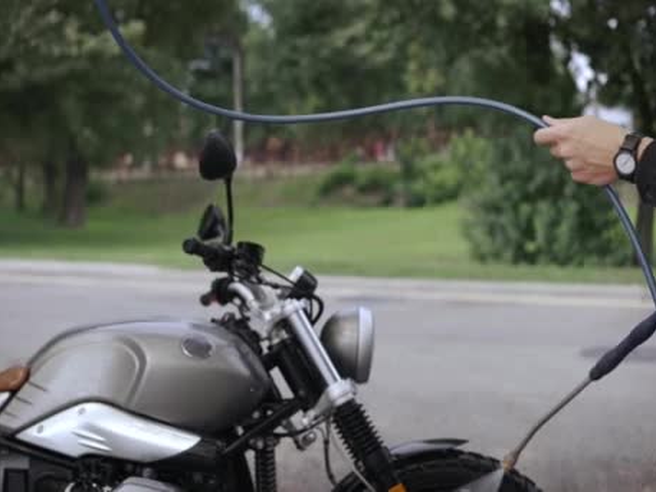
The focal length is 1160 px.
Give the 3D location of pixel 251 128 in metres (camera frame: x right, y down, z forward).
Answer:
(-3.53, -5.38, 53.17)

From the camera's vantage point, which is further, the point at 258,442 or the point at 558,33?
the point at 558,33

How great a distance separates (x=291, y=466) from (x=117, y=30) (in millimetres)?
2696

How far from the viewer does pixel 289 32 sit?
4527 cm

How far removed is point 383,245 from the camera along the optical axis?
2368 cm

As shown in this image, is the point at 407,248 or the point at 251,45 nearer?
the point at 407,248

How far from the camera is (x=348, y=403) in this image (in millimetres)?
2466

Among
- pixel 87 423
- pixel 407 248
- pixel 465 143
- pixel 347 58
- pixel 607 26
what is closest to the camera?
pixel 87 423

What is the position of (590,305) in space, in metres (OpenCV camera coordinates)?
(2.42, 0.55, 10.63)

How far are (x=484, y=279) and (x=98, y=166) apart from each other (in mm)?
23195

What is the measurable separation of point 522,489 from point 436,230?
25182 millimetres

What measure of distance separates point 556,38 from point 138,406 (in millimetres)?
12804

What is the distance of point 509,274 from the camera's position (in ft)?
42.9

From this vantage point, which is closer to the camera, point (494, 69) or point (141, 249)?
point (494, 69)

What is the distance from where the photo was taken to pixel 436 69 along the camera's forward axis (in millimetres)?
16623

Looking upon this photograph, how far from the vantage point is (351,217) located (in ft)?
114

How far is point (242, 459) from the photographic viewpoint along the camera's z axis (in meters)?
2.55

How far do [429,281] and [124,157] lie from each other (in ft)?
74.3

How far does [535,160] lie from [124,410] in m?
13.9

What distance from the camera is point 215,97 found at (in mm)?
53913

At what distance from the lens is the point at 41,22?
2110cm

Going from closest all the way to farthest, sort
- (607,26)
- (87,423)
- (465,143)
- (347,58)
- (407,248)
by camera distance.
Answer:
(87,423)
(607,26)
(407,248)
(465,143)
(347,58)

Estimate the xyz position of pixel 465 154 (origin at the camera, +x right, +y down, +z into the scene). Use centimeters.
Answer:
(259, -172, 2178)
